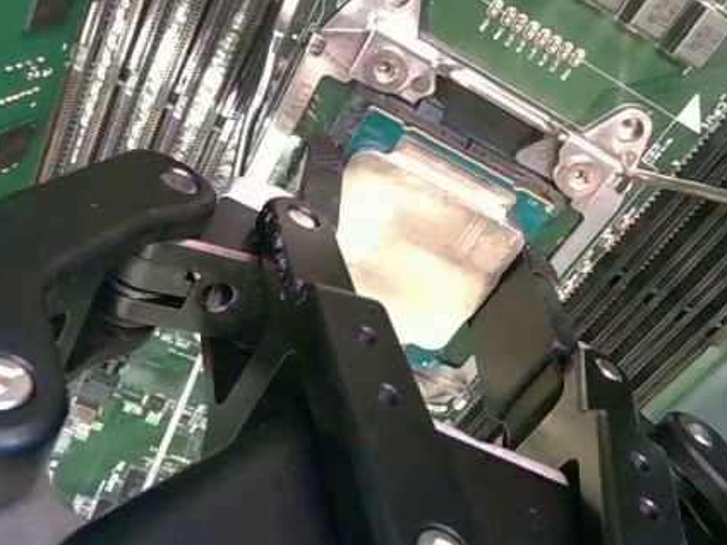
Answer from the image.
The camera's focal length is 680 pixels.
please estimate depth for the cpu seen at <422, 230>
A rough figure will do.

14 centimeters

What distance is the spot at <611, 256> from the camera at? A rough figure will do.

16 centimeters

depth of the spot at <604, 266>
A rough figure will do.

16 centimeters

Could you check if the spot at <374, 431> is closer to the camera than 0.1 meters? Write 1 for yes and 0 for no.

1

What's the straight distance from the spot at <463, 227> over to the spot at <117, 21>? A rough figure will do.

8 centimeters

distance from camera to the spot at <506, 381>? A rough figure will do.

13 centimeters

